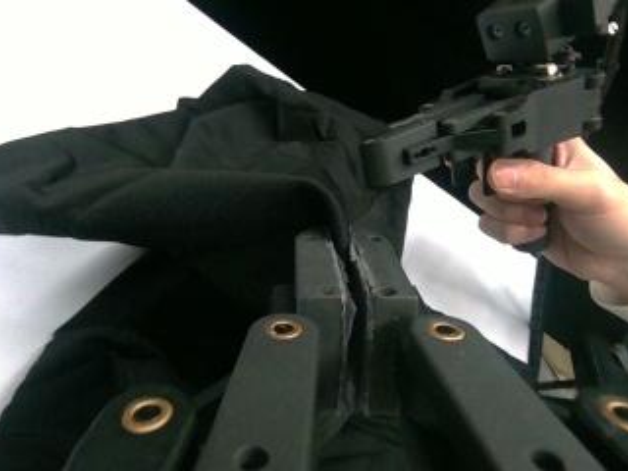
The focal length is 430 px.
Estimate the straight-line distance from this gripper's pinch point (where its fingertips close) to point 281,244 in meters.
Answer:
0.050

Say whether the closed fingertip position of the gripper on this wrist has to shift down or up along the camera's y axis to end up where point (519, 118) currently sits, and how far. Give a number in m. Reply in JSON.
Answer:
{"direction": "up", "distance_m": 0.063}

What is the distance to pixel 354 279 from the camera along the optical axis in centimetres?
9.9

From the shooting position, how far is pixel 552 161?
256mm

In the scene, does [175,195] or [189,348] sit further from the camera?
[189,348]

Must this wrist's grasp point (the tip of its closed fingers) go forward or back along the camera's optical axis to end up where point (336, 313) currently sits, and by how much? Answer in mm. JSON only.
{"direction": "back", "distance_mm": 31}

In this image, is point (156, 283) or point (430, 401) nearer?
point (430, 401)

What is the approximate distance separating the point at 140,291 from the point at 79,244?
0.039m

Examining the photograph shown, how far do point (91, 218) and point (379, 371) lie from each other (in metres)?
0.112

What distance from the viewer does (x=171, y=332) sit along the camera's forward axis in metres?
0.205

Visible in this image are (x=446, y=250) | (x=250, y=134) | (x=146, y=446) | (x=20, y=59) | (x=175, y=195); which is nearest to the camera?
(x=146, y=446)

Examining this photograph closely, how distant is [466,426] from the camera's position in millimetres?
53

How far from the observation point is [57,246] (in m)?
0.199

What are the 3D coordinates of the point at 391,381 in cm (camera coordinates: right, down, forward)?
(1.6, 2.9, 8.6)

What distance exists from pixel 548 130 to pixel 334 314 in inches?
7.38

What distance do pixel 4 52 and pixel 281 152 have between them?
0.729 feet

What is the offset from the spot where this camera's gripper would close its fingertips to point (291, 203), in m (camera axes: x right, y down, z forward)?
(-0.013, -0.018, 0.023)

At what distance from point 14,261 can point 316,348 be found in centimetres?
17.6

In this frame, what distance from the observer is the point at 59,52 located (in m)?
0.305

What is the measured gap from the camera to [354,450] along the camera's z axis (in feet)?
0.673

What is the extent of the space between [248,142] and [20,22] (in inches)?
9.63

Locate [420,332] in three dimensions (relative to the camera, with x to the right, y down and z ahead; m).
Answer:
(0.018, 0.017, 0.073)

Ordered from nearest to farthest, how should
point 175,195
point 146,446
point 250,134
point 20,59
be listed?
1. point 146,446
2. point 175,195
3. point 250,134
4. point 20,59

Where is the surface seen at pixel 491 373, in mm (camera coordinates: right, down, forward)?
(26, 20, 63)

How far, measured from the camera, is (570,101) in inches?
8.47

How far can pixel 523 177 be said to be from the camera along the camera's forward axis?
22.6cm

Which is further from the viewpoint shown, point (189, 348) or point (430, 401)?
point (189, 348)
